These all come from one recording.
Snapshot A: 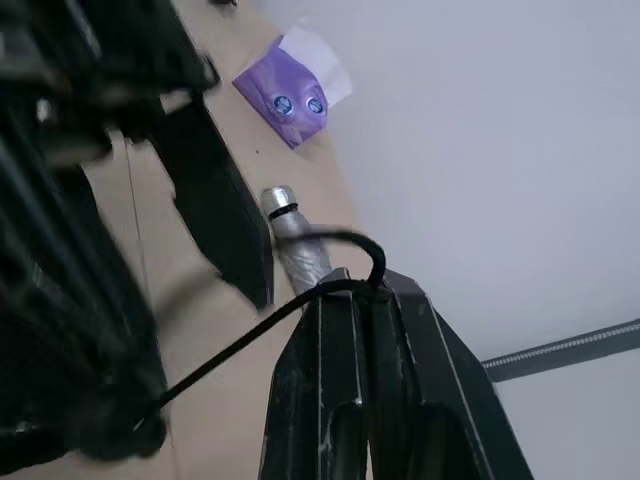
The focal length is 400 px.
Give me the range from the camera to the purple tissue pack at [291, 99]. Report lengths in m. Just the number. 0.469
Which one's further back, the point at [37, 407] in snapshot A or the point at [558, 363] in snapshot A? point at [558, 363] in snapshot A
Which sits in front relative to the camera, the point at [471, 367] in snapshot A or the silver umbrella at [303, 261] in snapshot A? point at [471, 367] in snapshot A
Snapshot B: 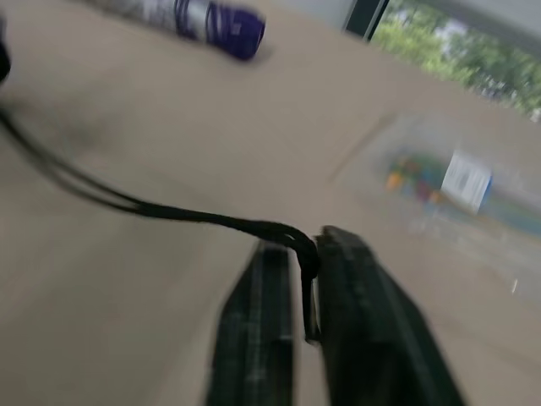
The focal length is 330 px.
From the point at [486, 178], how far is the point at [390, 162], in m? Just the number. 0.103
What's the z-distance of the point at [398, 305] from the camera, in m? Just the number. 0.067
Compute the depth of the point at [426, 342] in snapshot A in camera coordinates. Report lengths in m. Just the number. 0.066
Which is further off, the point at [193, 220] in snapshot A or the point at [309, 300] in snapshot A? point at [193, 220] in snapshot A
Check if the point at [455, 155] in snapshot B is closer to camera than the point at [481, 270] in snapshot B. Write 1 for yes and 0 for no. 0
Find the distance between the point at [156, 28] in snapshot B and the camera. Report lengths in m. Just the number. 0.336
